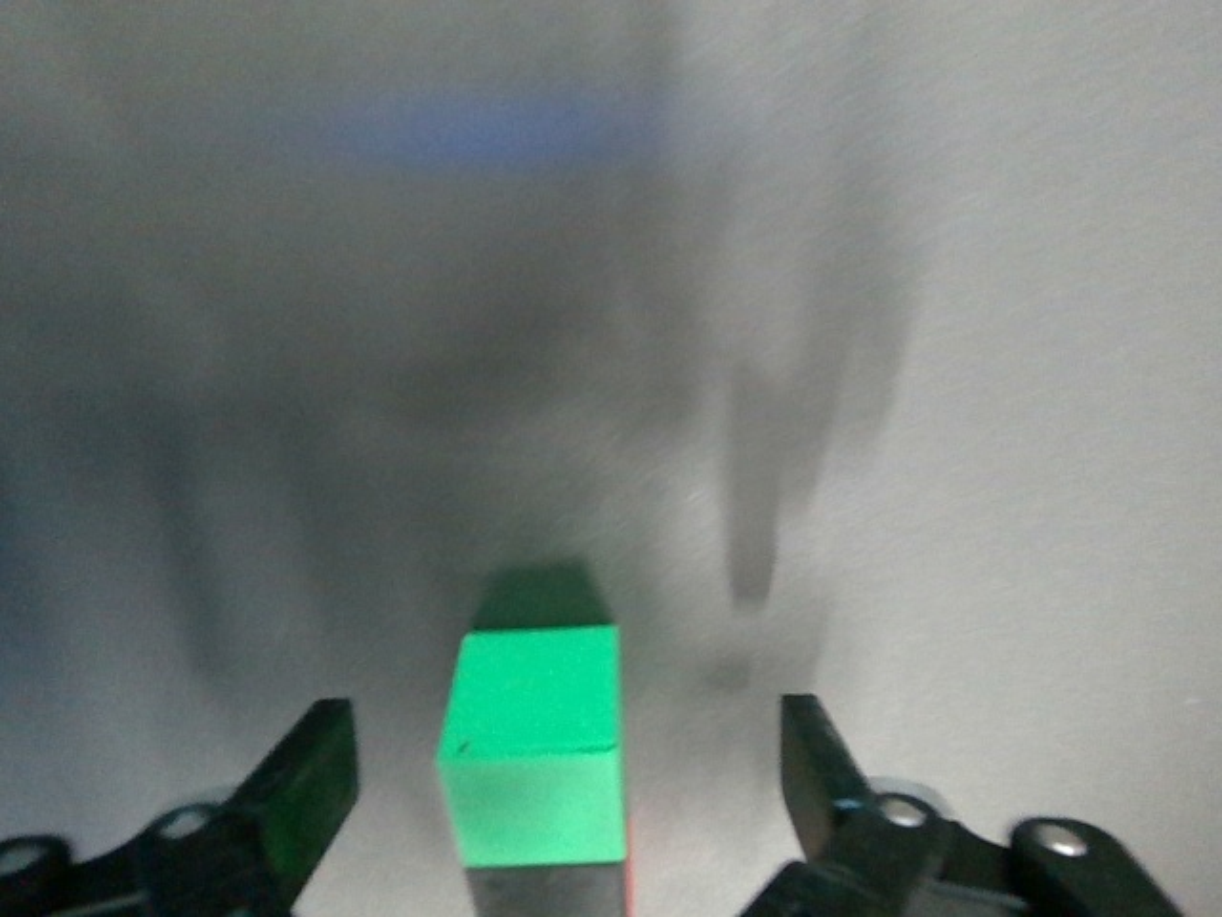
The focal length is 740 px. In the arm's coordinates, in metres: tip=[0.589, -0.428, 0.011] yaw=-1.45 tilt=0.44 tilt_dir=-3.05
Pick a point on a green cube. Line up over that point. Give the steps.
Green cube: at (535, 744)
Going straight down, the gripper lands at: (570, 746)
Offset right in the image ≈ -0.004 m
Offset up in the image ≈ 0.022 m
Image right, in the arm's axes = (cos(yaw), sin(yaw)) = (cos(-1.45), sin(-1.45)) = (0.121, -0.993)
Image up, in the arm's axes = (-sin(yaw), cos(yaw)) = (0.993, 0.121)
Move = offset right · image right + offset up · image up = -0.004 · (0.121, -0.993) + 0.022 · (0.993, 0.121) = (0.021, 0.007) m
Goal = tip + move = (0.589, -0.428) + (0.021, 0.007) = (0.610, -0.421) m
Length of the move = √(0.021² + 0.007²) = 0.022 m
Lined up before moving (within 0.02 m)? 0.022 ≥ 0.02, so no
